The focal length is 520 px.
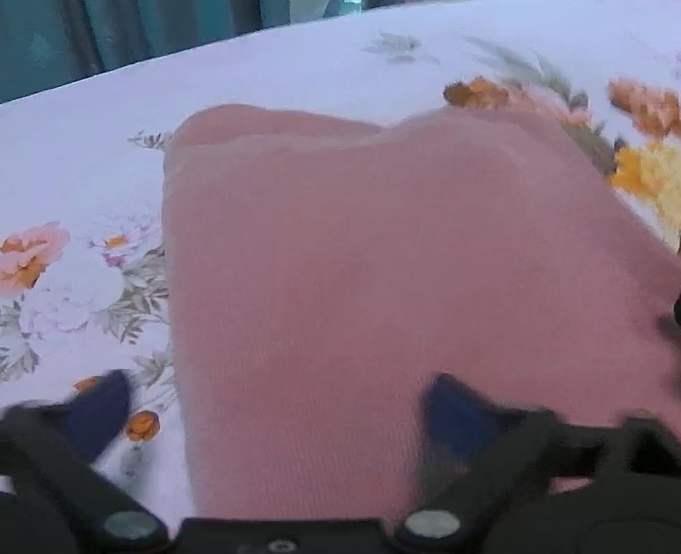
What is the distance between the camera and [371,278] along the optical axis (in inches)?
8.33

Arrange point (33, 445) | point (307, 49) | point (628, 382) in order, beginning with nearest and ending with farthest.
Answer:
1. point (33, 445)
2. point (628, 382)
3. point (307, 49)

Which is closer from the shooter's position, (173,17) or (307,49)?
(307,49)

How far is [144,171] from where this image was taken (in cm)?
32.2

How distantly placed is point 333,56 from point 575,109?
205 mm

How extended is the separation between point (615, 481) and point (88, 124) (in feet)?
1.396

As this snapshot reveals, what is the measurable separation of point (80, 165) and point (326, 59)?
0.714 ft

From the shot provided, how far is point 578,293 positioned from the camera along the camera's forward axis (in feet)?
0.697

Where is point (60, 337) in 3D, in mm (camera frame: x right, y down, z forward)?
(-140, 32, 228)

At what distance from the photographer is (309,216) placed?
231 mm

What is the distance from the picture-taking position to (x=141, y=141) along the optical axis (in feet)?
1.137

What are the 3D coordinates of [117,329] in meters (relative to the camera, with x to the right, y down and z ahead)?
(-0.109, 0.027, 0.233)

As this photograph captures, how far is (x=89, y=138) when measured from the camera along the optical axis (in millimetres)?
356

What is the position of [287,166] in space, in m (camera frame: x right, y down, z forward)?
(-0.027, -0.057, 0.259)

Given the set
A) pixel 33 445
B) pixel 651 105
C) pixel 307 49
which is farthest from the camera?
pixel 307 49

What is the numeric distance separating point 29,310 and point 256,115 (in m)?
0.188

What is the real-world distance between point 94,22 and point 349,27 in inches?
34.50

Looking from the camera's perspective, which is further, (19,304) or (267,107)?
(267,107)

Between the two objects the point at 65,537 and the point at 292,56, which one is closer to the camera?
the point at 65,537

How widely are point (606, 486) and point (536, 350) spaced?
0.133m

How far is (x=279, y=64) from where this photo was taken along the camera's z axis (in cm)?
40.6

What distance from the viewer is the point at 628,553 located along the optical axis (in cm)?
5.2

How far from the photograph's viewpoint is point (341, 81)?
377 millimetres
